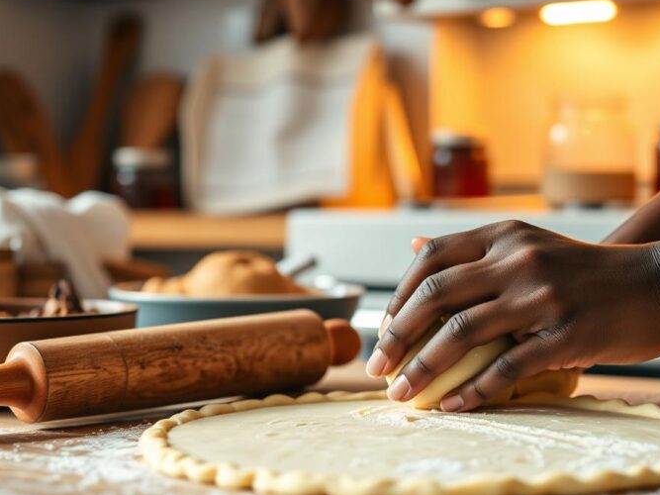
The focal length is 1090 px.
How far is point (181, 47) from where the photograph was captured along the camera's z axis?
298cm

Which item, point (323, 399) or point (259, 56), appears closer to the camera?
point (323, 399)

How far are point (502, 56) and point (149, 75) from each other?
960 mm

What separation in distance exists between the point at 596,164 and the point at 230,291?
1353 millimetres

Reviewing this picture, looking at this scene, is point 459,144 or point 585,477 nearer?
point 585,477

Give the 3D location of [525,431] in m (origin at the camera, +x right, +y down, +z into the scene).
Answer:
(0.13, 0.12, 0.74)

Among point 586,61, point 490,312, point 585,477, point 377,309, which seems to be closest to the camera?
point 585,477

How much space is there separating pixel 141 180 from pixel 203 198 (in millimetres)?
156

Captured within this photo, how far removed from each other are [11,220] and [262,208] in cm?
131

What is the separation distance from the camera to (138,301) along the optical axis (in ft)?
3.49

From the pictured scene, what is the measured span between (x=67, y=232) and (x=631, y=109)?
1518mm

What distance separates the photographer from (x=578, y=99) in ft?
7.77

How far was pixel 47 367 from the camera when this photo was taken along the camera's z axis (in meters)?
0.78

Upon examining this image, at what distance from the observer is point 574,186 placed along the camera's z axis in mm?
2030

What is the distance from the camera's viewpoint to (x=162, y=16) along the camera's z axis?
9.88 ft

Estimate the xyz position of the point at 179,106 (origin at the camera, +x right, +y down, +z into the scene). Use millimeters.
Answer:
(-399, -375, 2911)

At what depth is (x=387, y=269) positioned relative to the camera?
6.92 ft

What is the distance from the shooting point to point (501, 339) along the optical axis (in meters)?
0.79

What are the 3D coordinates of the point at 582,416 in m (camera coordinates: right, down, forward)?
(0.19, 0.12, 0.81)

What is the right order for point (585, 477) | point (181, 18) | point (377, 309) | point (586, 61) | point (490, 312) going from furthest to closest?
point (181, 18) > point (586, 61) > point (377, 309) > point (490, 312) > point (585, 477)

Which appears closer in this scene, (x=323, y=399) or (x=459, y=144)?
(x=323, y=399)

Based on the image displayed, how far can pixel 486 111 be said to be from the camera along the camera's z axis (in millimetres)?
2616

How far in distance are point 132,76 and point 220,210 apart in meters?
0.66
